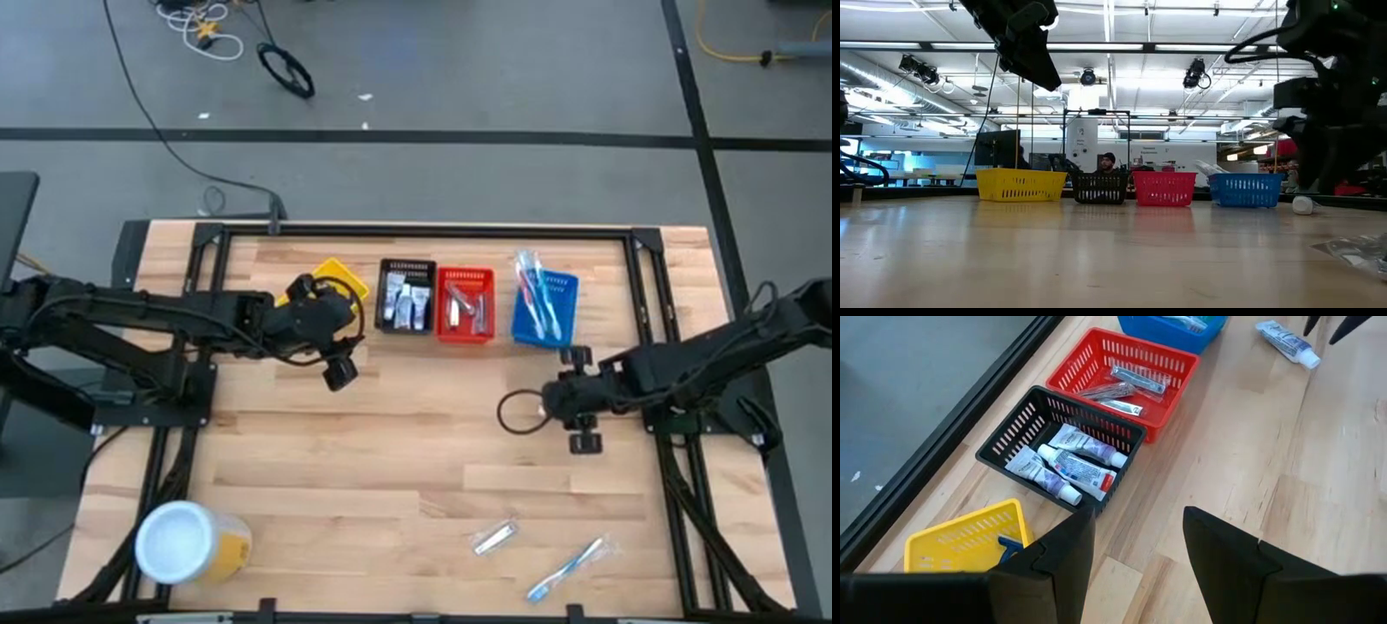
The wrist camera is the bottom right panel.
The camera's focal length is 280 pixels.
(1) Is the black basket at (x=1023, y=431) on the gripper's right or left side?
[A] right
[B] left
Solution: B
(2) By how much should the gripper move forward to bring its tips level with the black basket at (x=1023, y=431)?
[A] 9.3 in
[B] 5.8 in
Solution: A
